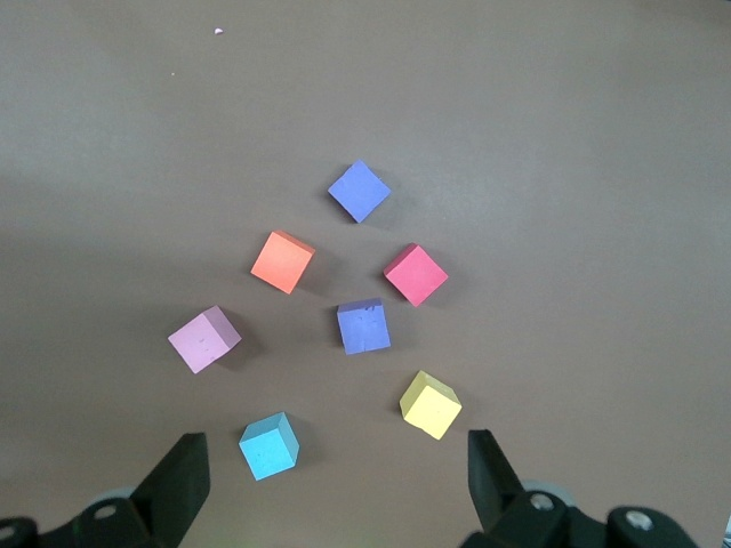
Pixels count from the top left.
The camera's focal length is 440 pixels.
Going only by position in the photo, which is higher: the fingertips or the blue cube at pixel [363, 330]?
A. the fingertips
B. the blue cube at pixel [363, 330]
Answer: B. the blue cube at pixel [363, 330]
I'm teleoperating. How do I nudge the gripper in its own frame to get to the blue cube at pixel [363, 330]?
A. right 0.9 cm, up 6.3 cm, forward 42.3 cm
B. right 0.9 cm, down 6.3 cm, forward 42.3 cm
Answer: B. right 0.9 cm, down 6.3 cm, forward 42.3 cm
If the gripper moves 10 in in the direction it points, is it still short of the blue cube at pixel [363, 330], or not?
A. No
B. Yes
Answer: B. Yes
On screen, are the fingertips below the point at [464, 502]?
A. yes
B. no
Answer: B. no
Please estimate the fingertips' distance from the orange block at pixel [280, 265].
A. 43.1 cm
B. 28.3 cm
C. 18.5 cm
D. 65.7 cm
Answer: A. 43.1 cm
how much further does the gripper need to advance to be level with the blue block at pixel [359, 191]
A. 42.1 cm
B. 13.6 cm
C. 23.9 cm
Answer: A. 42.1 cm
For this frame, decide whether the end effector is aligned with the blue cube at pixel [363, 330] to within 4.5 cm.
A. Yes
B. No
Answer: B. No
